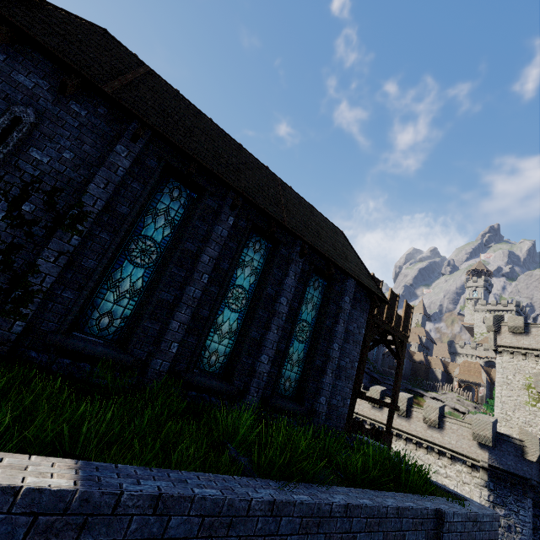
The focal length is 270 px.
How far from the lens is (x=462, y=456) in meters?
23.0

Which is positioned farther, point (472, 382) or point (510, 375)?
point (472, 382)

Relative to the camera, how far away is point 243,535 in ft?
10.1

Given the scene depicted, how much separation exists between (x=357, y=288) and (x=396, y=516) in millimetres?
8281

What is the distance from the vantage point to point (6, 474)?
212 cm

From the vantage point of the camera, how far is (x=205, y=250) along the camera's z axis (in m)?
7.55

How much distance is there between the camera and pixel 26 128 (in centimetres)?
580

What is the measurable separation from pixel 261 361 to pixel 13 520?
21.4 ft

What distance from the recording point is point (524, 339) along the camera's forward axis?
29.2 metres

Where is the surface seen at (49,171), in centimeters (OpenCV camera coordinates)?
(-492, -219, 602)

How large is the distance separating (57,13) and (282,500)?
1157 cm

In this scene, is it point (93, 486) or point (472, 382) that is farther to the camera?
point (472, 382)

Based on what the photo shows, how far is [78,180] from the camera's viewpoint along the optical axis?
632 cm

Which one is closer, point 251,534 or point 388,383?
point 251,534

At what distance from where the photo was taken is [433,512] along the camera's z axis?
215 inches

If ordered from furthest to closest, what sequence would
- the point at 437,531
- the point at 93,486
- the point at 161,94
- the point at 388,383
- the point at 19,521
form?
the point at 388,383, the point at 161,94, the point at 437,531, the point at 93,486, the point at 19,521

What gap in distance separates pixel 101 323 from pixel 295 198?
8.79m

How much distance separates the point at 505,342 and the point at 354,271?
30432 millimetres

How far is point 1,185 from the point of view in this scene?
218 inches

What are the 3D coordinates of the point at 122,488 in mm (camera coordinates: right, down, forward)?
(-1351, 2001, 2477)

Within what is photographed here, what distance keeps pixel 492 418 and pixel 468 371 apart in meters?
51.3

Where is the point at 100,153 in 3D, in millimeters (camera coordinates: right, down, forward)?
(-4166, -2857, 6648)

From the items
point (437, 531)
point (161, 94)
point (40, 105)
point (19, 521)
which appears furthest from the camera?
point (161, 94)
